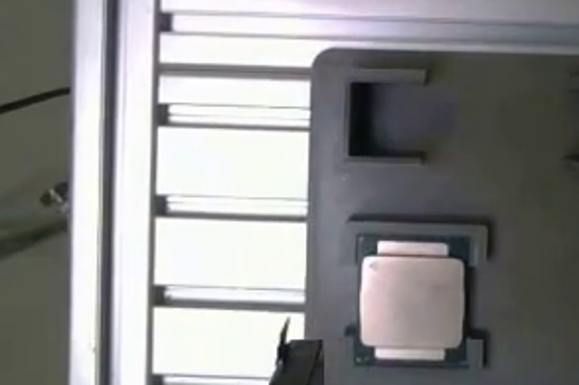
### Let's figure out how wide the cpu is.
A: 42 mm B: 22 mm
A

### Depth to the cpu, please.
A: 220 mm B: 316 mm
B

